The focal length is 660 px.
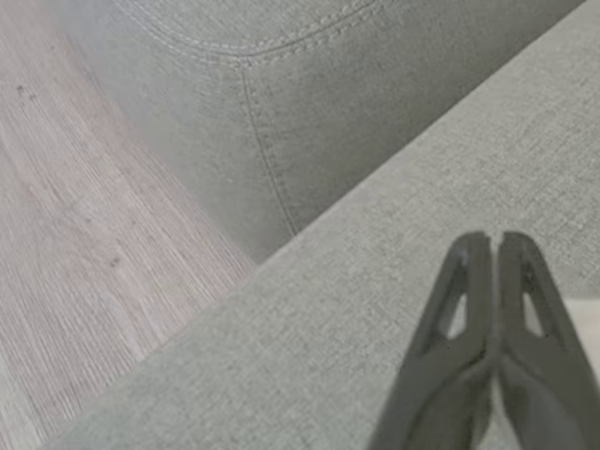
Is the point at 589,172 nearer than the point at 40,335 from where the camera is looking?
Yes

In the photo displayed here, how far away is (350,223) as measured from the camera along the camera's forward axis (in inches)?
8.91

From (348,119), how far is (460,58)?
0.229 ft

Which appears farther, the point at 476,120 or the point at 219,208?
the point at 219,208

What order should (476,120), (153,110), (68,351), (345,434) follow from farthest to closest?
(68,351) → (153,110) → (476,120) → (345,434)

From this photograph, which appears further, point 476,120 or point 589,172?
point 476,120

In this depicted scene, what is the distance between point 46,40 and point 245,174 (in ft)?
2.343

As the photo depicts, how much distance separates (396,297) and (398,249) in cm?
1.9

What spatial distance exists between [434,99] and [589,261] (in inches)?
7.59

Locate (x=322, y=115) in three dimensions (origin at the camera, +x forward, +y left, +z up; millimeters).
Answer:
(339, -12, 56)

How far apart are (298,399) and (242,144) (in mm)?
194

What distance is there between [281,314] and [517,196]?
8.3cm

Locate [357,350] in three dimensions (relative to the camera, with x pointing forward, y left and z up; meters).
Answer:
(0.190, -0.016, -0.036)

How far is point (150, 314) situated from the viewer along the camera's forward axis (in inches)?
26.96

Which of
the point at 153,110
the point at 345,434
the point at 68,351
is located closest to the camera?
the point at 345,434

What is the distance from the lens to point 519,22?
344mm

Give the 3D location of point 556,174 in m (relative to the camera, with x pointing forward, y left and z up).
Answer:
(0.193, -0.079, 0.016)

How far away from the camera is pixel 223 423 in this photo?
199mm

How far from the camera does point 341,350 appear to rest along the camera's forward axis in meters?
0.193

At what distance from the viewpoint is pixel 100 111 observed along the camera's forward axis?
2.829 feet

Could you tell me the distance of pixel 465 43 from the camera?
1.114 feet

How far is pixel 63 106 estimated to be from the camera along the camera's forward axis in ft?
2.938

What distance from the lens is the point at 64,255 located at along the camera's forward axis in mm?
764
